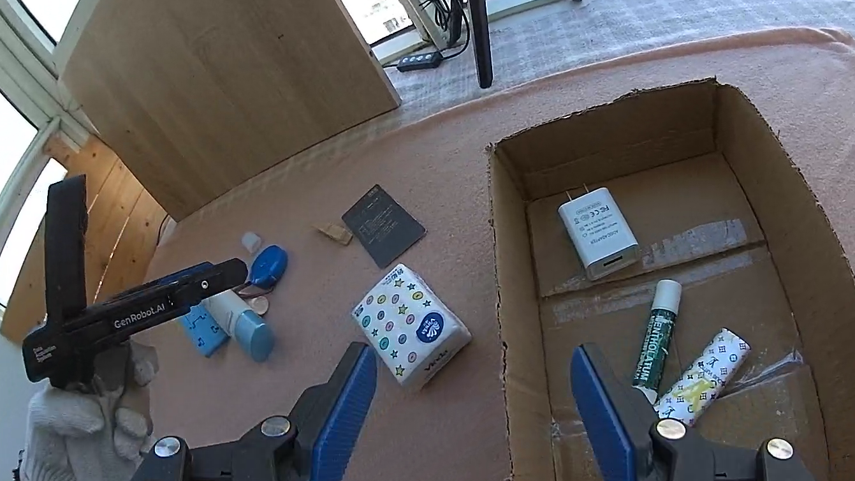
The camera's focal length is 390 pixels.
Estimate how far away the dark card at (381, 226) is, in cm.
35.4
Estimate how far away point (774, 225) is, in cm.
18.2
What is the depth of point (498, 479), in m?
0.204
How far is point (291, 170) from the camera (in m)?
0.488
